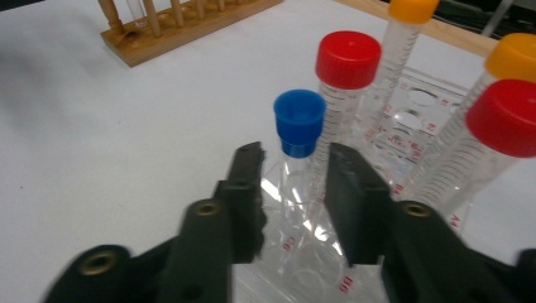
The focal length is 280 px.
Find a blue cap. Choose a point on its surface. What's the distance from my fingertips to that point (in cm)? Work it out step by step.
Where the fingertips would meet: pixel (289, 167), depth: about 11.2 cm
Blue cap: pixel (300, 104), depth: about 7.2 cm
Forward = object depth - fingertip depth = 7.2 - 11.2 = -4.0 cm
Right of the fingertips: about 0.0 cm
Down from the fingertips: about -1.9 cm
Straight-line distance = sqrt(forward^2 + right^2 + down^2) = sqrt((-4.0)^2 + 0.0^2 + (-1.9)^2) = 4.4 cm
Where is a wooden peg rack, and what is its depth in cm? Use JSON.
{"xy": [194, 18], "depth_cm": 33.7}
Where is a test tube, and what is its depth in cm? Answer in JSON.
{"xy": [493, 142], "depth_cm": 7.3}
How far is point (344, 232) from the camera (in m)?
0.081
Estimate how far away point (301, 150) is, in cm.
7.7
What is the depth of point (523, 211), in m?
0.189
